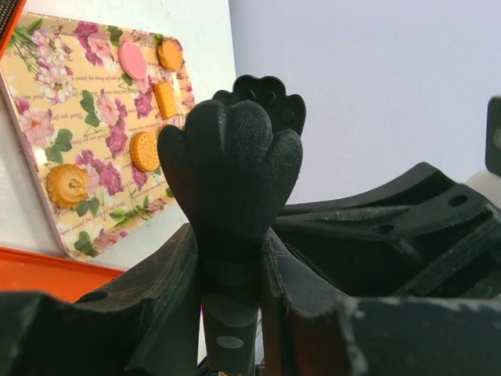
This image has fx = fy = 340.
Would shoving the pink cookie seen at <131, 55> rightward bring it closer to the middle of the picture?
Yes
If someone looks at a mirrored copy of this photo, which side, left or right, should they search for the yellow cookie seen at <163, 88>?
Right
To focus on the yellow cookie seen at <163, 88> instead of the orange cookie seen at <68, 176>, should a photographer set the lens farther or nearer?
Farther
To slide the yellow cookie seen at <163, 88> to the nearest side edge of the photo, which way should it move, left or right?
Left
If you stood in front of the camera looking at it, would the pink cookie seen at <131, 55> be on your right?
Yes
